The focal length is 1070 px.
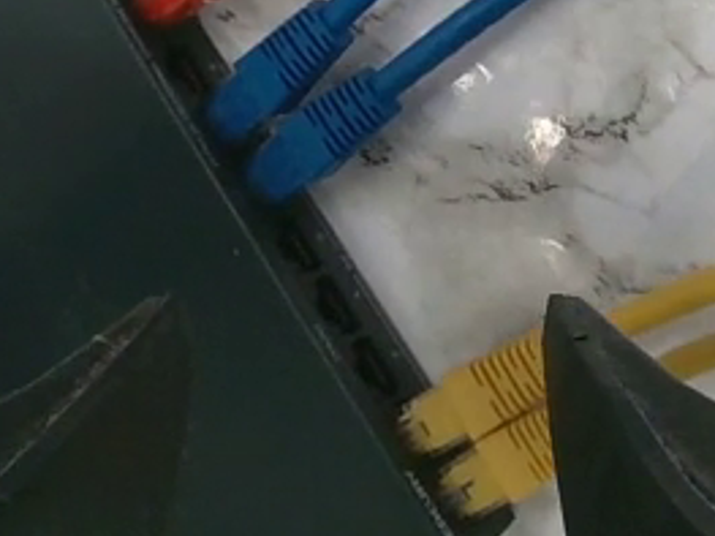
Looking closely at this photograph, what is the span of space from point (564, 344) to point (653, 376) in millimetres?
21

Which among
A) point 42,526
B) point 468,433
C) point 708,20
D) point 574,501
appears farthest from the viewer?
point 468,433

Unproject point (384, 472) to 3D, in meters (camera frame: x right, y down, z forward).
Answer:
(0.005, 0.038, 0.205)

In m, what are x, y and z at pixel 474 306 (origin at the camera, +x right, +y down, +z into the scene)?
(0.024, 0.007, 0.215)

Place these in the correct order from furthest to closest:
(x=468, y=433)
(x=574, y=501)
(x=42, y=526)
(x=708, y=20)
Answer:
(x=468, y=433) > (x=708, y=20) > (x=574, y=501) > (x=42, y=526)

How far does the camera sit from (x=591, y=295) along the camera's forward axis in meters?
0.202

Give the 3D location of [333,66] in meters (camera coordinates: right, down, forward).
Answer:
(-0.005, -0.041, 0.218)

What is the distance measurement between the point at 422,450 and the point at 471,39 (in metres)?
0.079

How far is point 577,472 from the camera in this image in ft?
0.406

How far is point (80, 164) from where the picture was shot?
22.7cm

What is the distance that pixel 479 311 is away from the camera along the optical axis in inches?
8.48

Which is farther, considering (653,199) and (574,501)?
(653,199)

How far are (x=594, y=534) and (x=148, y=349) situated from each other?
5.4 centimetres

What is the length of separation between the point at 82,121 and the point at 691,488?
17.2 cm

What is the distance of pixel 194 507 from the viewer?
232mm

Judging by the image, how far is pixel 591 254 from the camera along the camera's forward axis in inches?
7.88

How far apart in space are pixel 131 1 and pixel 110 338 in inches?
4.38

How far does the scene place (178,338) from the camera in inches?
5.57

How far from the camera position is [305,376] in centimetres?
20.9

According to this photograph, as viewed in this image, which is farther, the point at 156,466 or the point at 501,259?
the point at 501,259

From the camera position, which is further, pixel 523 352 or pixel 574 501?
pixel 523 352

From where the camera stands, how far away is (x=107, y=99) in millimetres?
219

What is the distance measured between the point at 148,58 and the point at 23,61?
0.110 feet
